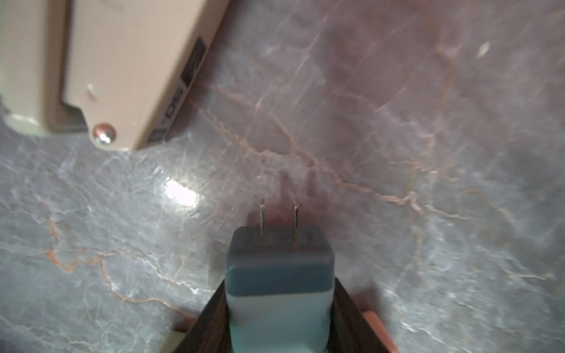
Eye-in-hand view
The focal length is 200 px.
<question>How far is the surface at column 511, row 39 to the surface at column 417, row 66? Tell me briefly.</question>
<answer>About 47 mm, straight-line.</answer>
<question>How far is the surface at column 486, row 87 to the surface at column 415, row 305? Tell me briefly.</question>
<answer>About 116 mm, straight-line.</answer>
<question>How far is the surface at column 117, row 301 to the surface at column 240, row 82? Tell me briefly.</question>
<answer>About 122 mm, straight-line.</answer>
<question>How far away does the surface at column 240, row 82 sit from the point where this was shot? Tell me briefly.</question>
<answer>About 89 mm from the camera.</answer>
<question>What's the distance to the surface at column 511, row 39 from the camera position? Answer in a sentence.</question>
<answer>I'd say 93 mm.</answer>
